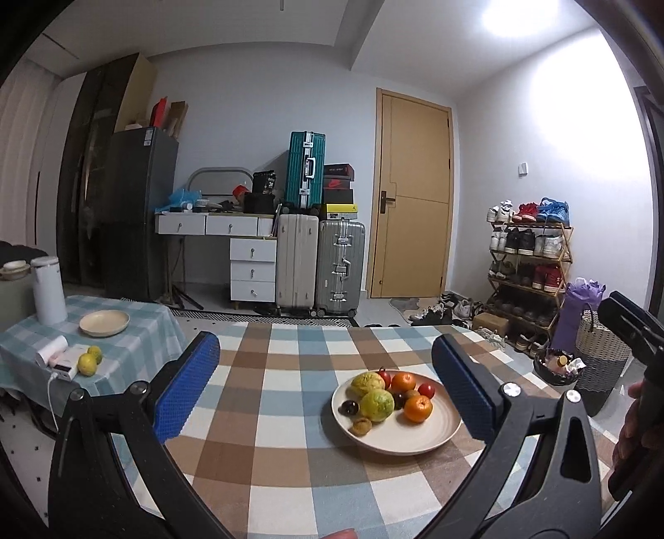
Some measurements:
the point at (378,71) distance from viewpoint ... 8.2 feet
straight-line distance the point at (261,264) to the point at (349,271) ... 2.4 feet
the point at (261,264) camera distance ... 6.8 feet
